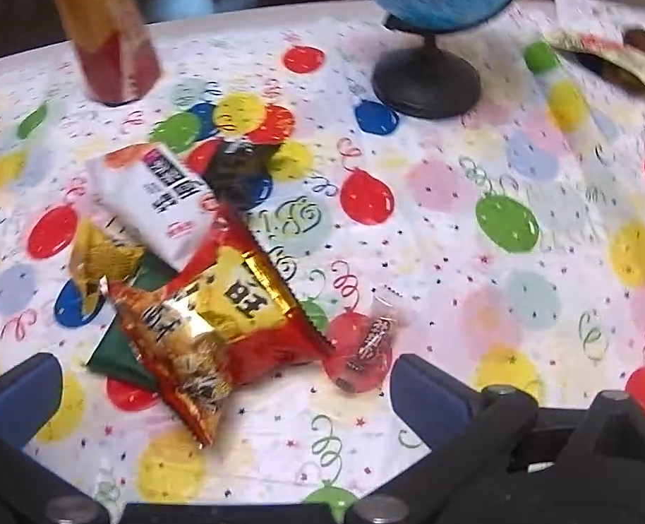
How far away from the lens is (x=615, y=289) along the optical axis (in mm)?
313

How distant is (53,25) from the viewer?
6.847ft

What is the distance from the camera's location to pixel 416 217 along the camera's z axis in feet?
1.17

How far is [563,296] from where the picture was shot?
0.31m

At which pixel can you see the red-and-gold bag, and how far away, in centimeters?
(219, 320), 25.0 centimeters

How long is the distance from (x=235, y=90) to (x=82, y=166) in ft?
0.50

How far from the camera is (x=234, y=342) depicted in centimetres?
25.4

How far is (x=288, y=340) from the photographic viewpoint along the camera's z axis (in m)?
0.27

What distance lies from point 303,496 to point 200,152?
0.27 m

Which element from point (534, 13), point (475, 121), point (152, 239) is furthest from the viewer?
point (534, 13)

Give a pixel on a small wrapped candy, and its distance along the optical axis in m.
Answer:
(371, 338), 0.291 m

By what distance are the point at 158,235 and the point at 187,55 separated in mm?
274

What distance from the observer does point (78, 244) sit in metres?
0.31

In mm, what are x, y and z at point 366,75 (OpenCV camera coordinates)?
(44, -166, 454)

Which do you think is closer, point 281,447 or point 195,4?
point 281,447

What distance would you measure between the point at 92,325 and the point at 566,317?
30.2 cm

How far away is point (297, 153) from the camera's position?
39.7cm

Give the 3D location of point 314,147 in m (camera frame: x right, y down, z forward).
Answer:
(-0.005, -0.088, 0.400)

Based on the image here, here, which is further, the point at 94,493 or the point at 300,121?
the point at 300,121
